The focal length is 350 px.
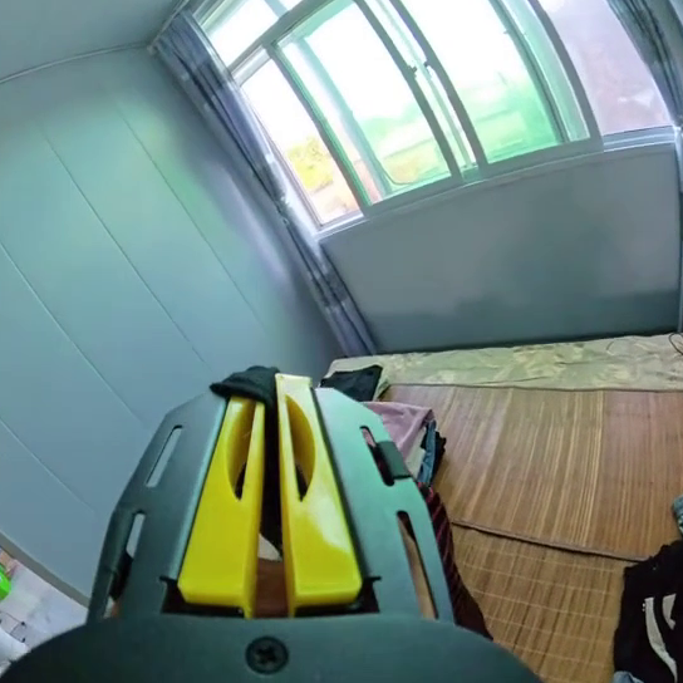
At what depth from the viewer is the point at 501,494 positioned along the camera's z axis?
867 mm

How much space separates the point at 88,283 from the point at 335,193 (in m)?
1.50

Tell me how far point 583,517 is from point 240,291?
1.96 m

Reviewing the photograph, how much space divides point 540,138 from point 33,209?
93.76 inches

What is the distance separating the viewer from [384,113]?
1.70 metres

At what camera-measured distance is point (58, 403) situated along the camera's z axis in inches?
47.66

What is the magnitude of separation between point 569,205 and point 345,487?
1.84 meters

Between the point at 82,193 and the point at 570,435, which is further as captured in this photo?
the point at 82,193

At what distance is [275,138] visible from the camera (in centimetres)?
204.4

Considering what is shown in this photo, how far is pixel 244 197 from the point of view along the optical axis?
214.6cm

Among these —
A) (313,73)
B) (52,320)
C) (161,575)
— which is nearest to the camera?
(161,575)

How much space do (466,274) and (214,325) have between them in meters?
1.42

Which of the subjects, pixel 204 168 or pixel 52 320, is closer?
pixel 52 320

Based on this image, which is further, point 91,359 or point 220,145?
point 220,145

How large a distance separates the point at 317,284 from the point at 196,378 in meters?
1.02

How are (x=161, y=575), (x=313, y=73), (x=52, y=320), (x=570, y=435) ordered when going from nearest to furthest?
(x=161, y=575)
(x=570, y=435)
(x=52, y=320)
(x=313, y=73)

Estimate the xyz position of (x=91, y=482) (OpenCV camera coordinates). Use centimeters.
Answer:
(-114.9, 63.6, 126.2)

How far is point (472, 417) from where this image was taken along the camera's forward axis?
1.15 meters

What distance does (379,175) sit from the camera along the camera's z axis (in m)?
1.93

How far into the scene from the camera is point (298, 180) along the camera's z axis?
2.16 m

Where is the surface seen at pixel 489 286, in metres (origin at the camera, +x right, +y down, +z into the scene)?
(0.799, -0.303, 1.847)

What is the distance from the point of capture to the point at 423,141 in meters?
1.70

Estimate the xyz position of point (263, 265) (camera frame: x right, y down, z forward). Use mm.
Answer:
(-491, -494, 2209)
